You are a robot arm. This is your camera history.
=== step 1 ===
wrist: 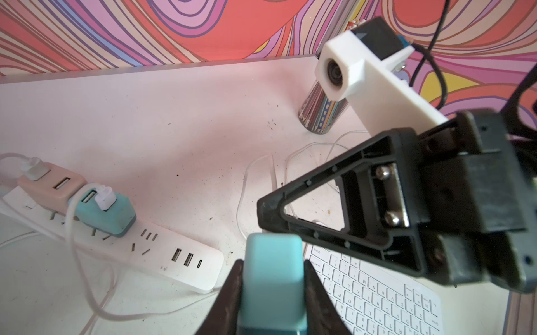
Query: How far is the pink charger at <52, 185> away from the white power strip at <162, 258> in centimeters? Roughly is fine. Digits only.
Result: 11
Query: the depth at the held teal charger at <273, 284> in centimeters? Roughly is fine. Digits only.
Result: 8
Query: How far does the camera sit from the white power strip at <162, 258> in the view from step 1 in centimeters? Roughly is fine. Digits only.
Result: 20
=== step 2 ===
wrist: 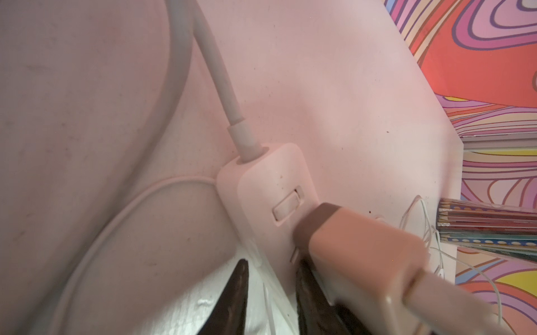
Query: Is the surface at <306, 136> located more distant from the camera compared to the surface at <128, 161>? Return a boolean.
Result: True
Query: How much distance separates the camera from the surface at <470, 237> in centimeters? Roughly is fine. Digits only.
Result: 33
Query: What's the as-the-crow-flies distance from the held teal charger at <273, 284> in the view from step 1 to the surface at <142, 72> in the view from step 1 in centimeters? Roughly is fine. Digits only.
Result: 42
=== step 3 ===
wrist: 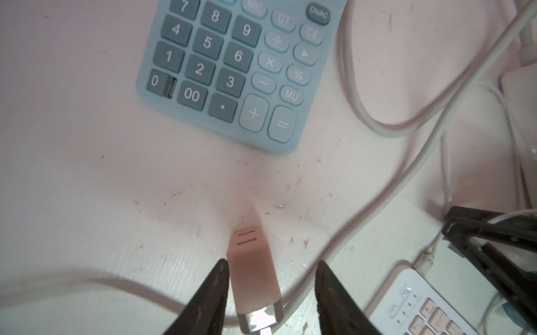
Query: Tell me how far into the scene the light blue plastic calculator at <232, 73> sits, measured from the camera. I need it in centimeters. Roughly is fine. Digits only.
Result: 13
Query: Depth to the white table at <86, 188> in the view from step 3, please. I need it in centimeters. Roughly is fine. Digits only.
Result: 13
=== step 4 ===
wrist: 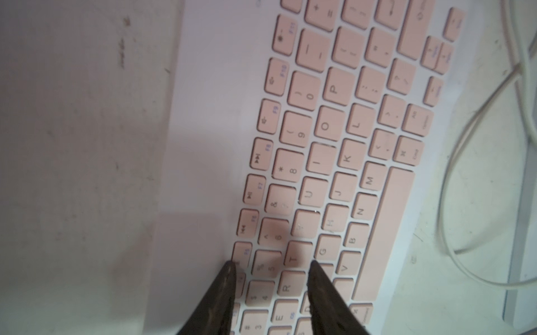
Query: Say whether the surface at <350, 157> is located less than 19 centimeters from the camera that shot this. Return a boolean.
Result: True
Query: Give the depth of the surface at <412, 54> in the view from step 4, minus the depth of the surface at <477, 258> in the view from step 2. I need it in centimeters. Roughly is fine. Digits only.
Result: -42
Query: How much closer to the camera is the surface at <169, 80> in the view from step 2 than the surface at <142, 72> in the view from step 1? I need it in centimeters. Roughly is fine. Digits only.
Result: 27
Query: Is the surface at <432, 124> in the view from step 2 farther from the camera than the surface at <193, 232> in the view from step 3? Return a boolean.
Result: True
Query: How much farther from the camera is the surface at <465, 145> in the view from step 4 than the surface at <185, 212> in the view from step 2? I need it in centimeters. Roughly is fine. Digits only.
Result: 2
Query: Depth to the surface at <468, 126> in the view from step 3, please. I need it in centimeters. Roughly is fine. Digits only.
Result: 18
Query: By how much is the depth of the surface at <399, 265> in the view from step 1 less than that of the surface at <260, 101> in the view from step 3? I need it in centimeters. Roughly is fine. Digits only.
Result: 4
